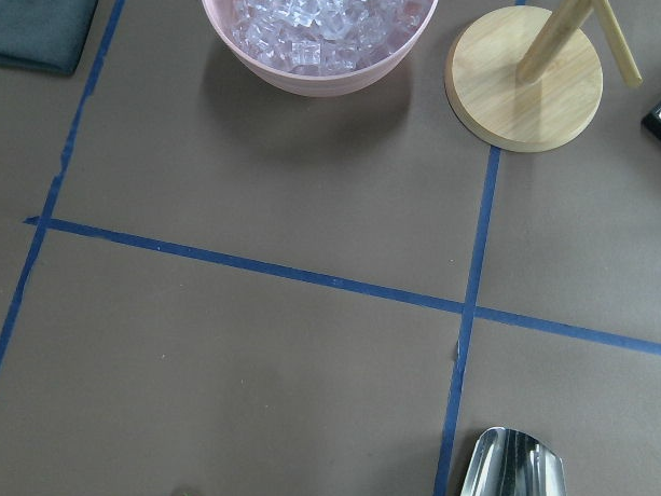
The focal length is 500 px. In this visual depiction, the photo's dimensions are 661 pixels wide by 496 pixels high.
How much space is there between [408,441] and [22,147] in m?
0.449

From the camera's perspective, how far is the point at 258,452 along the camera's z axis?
42.2 centimetres

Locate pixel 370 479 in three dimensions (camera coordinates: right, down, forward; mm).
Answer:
(33, 194, 417)

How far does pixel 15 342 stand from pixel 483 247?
0.427 meters

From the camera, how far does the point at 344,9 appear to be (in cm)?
43.7

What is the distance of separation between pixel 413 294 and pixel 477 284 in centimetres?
5.8

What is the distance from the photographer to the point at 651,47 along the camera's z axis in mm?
490

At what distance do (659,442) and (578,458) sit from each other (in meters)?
0.071

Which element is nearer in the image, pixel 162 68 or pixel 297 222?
pixel 297 222

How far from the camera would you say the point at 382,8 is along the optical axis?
0.434 meters

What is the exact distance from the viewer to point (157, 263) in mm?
455

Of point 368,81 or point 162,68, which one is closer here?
point 368,81

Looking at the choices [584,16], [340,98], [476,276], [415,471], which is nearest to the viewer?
[584,16]

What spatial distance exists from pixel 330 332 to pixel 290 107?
0.719 feet

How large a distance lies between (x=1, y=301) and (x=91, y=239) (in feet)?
0.311

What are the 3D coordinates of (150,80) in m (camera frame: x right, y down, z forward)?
(-0.177, -0.165, 0.492)

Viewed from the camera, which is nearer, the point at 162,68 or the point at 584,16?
the point at 584,16

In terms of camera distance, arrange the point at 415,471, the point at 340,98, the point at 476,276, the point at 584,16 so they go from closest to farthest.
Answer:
the point at 584,16, the point at 415,471, the point at 476,276, the point at 340,98

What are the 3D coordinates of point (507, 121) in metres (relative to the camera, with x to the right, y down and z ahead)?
(0.165, -0.119, 0.465)

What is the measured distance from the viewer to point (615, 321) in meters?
0.438

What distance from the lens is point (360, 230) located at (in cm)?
45.8

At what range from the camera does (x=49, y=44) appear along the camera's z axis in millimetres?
486

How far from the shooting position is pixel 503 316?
44.1cm
